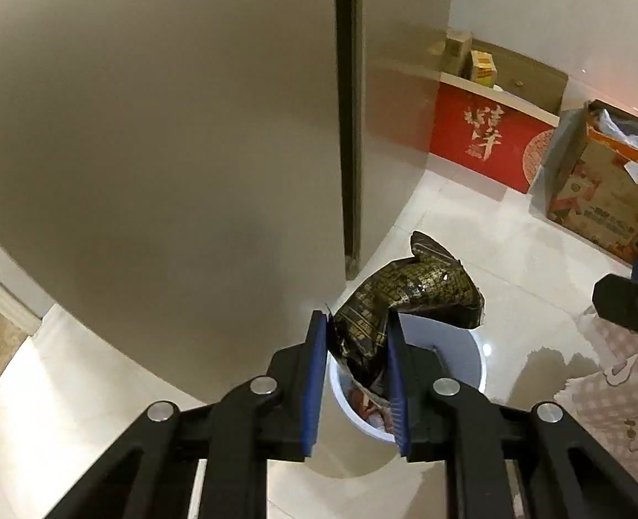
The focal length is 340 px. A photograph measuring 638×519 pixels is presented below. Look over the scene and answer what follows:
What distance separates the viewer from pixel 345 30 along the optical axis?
0.390 meters

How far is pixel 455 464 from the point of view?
52 mm

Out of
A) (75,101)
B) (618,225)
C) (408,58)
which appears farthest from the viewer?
(618,225)

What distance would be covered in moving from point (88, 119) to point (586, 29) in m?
1.213

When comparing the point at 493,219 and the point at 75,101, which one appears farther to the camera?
the point at 493,219

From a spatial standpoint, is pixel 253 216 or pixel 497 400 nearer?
pixel 253 216

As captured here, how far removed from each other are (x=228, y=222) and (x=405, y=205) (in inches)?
29.22

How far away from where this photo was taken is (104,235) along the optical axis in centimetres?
24.4

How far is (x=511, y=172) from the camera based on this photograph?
3.218 feet

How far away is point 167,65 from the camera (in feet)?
0.697

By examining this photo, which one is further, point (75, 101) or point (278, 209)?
point (278, 209)

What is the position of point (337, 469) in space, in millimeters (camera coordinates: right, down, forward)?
(26, 441, 619)

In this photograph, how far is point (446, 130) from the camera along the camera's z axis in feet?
3.337

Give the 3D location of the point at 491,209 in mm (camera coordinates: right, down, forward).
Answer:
(546, -156, 979)

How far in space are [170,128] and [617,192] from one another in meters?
1.076

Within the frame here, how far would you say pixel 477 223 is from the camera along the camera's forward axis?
955mm

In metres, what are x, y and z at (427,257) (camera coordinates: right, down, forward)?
(0.042, 0.000, 0.127)

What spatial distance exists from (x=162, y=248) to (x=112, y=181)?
3.78 inches

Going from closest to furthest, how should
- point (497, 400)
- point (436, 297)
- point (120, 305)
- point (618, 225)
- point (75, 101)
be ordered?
point (436, 297) → point (75, 101) → point (120, 305) → point (497, 400) → point (618, 225)

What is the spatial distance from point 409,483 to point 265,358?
15.78 inches

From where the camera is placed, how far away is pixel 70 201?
0.664ft

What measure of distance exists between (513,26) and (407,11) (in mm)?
673

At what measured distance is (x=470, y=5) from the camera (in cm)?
81.9
